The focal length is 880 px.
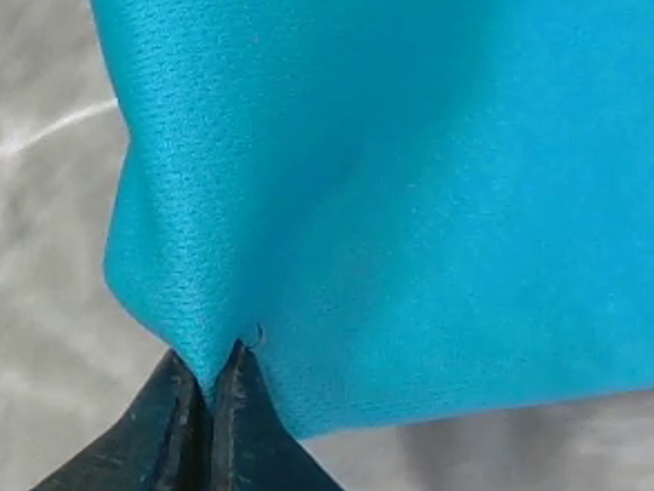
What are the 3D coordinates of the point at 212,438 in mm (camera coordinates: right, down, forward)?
(-14, 23, 104)

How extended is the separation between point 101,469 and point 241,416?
0.077 ft

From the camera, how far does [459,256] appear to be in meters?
0.162

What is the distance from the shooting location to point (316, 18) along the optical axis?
0.132m

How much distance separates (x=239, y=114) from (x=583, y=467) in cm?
14.1

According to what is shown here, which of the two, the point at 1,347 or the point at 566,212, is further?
the point at 1,347

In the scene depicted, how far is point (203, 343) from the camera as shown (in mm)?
126

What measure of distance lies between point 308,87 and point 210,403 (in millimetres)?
50

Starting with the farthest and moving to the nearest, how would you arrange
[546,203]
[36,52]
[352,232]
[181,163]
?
[36,52] → [546,203] → [352,232] → [181,163]

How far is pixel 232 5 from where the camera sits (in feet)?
0.398

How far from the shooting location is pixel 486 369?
16.2cm

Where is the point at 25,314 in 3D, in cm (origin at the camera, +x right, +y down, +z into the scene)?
(-8.7, 2.0, 24.6)

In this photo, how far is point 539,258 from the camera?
0.168m

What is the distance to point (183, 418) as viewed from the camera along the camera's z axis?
108mm

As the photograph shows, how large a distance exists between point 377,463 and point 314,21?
0.439 feet

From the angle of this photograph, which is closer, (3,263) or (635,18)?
(635,18)

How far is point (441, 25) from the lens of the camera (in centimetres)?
16.0

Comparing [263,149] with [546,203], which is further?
[546,203]

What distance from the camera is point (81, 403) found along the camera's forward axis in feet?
0.806

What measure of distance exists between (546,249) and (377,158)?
3.9 cm

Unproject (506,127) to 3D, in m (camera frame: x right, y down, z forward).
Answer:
(0.034, -0.022, 0.171)

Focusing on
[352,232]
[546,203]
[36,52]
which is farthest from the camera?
[36,52]

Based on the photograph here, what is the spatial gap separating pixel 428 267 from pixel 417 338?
0.51 inches
